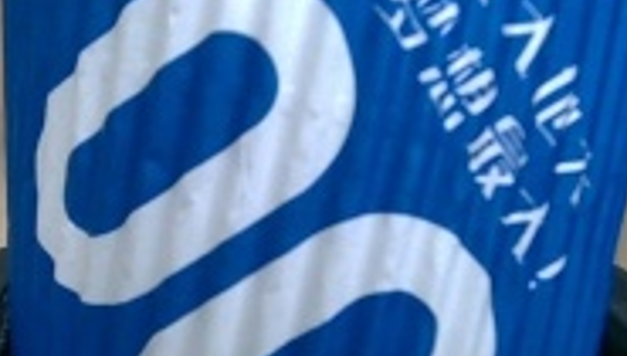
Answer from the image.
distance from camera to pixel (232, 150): 6 cm
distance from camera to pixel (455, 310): 6 cm
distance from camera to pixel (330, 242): 6 cm
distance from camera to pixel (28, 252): 6 cm
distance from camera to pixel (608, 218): 7 cm
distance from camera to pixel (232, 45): 5 cm
